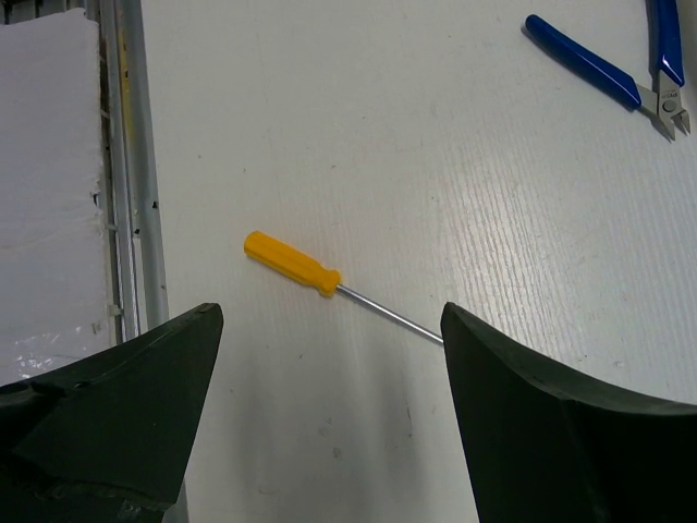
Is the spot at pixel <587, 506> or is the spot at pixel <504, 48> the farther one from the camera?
spot at pixel <504, 48>
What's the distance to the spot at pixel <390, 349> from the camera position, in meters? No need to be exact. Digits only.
0.28
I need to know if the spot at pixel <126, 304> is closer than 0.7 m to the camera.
Yes.
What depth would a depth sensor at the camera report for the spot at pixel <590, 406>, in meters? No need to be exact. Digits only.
0.06
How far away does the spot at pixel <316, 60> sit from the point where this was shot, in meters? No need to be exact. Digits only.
0.31
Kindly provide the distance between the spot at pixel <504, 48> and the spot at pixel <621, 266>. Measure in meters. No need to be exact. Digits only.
0.16
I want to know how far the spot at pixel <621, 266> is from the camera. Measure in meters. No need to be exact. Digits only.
0.26
